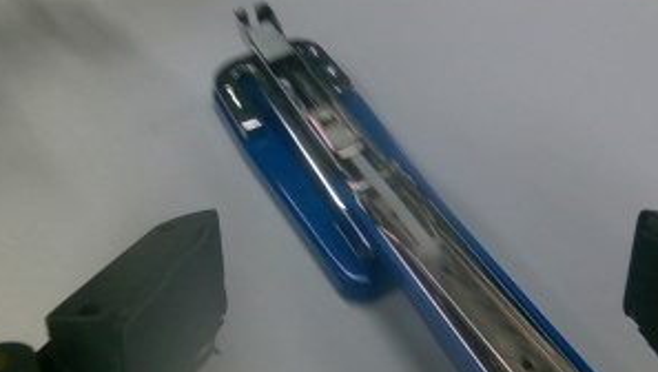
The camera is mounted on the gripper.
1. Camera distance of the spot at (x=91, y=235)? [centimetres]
About 19.9 cm from the camera.
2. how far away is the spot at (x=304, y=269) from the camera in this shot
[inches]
The camera is 7.0 in from the spot at (x=304, y=269).
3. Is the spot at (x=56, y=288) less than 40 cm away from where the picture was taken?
yes
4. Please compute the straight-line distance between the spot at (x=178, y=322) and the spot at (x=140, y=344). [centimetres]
Best guess: 1.0 cm.
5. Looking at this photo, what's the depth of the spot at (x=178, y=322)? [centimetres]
Looks like 7.6 cm.
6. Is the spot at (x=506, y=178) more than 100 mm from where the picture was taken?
yes
